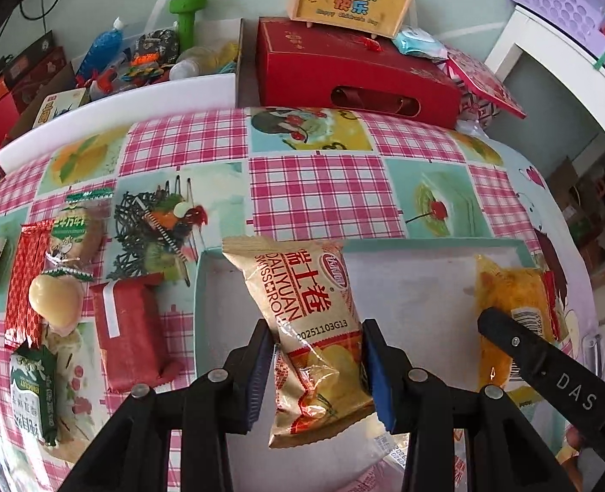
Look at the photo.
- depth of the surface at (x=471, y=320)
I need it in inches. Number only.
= 7.0
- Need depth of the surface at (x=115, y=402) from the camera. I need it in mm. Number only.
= 119
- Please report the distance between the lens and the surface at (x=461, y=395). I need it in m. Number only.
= 0.065
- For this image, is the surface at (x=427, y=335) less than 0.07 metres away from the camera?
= no
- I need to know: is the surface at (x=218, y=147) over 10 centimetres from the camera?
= yes
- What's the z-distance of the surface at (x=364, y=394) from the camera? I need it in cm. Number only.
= 9.4
